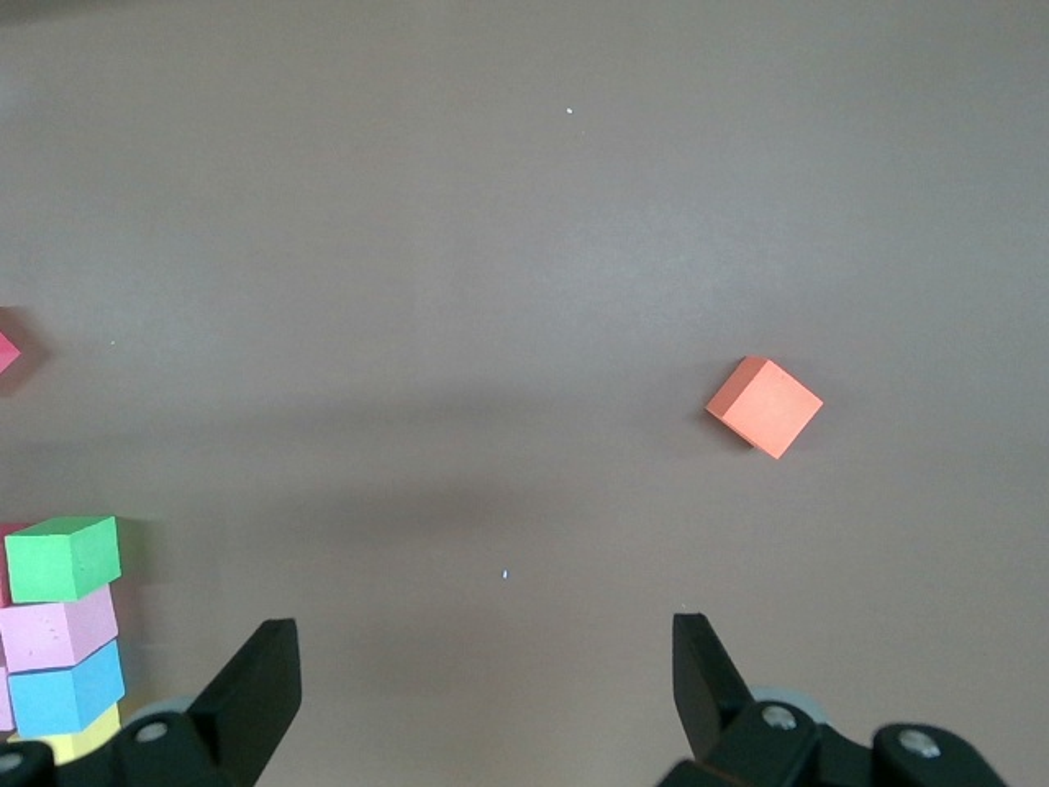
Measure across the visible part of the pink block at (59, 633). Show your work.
Actual span: about 5.9 cm
Opposite edges: (53, 603), (66, 666)
Apparent span = sqrt((66 - 53)^2 + (666 - 603)^2) = 64 px
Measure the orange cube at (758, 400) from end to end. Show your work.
Actual span: about 7.5 cm
Opposite edges: (729, 377), (798, 432)
Apparent span = sqrt((798 - 729)^2 + (432 - 377)^2) = 88 px
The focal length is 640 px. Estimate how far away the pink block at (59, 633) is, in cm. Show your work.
Depth = focal length * actual span / apparent span = 640 * 5.9 / 64 = 59.0 cm
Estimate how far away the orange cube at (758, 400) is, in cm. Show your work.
Depth = focal length * actual span / apparent span = 640 * 7.5 / 88 = 54.5 cm
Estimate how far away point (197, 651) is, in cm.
62.6
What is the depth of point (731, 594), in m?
0.603
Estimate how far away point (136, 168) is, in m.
0.578
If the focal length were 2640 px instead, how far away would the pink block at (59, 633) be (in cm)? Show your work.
Depth = focal length * actual span / apparent span = 2640 * 5.9 / 64 = 243.4 cm
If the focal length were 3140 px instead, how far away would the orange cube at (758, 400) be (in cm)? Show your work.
Depth = focal length * actual span / apparent span = 3140 * 7.5 / 88 = 267.6 cm
